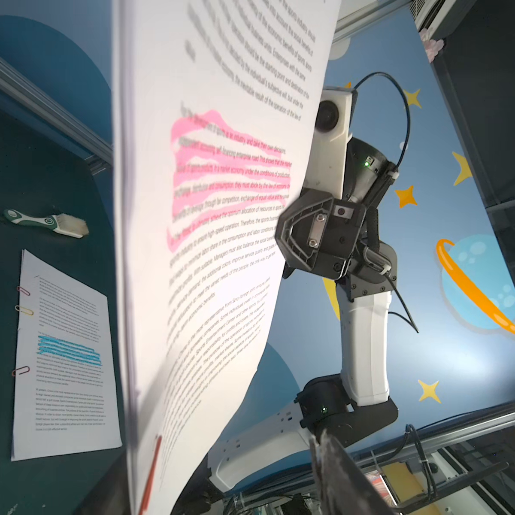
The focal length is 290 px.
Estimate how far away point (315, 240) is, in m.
0.246
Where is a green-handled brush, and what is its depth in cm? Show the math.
Location: (64, 224)
Edge pixels: (4, 210), (88, 230)
Size in pixels = √((88 - 4)² + (230 - 210)²) = 86 px
Physical size ≈ 16.4 cm
Distance from the camera = focal length × physical size / size in pixels = 290 × 16.4 / 86 = 55.3 cm
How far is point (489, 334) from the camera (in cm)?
75.3
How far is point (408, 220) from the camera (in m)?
0.758
